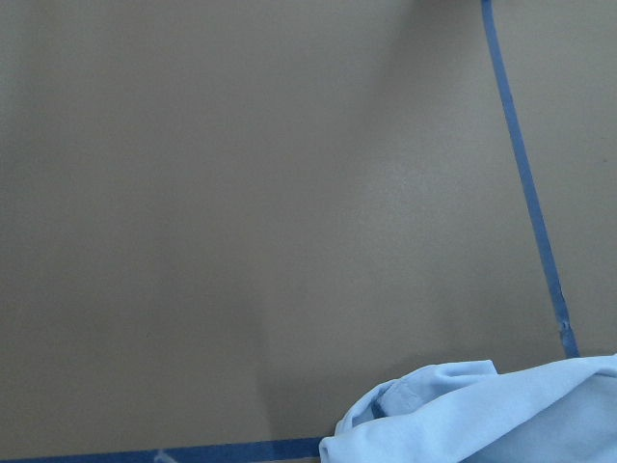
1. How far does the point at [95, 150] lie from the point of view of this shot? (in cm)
28.9 centimetres
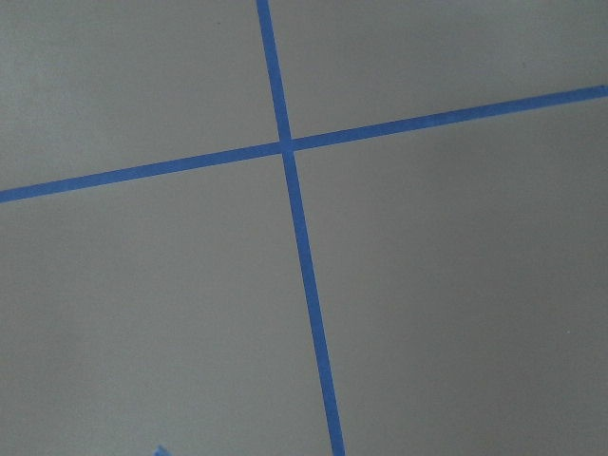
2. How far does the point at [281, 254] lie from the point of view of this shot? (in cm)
36.6 centimetres
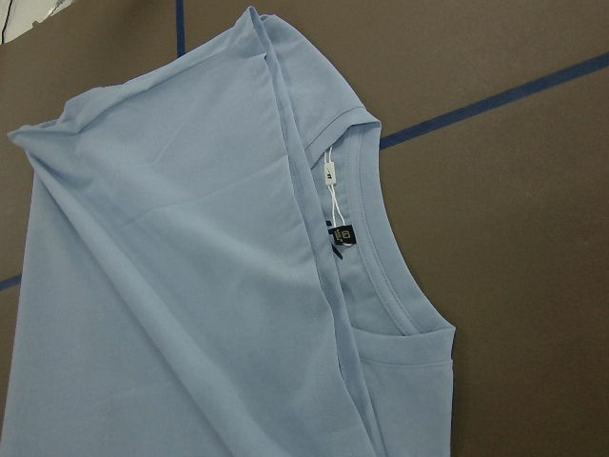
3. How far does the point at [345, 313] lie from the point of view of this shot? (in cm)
28.7 centimetres
